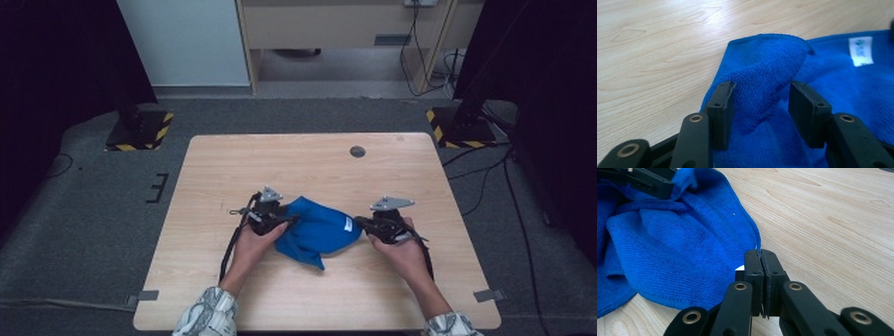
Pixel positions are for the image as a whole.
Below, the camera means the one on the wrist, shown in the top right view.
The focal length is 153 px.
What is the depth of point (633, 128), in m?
0.11
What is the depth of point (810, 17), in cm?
22.8
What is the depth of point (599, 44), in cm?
14.5
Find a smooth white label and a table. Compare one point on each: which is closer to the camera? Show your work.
Smooth white label: pixel (860, 51), depth: about 18.7 cm
Table: pixel (660, 44), depth: about 15.7 cm
Depths: 15.7 < 18.7
Closer: table
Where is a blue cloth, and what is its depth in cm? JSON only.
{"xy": [765, 70], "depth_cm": 11.7}
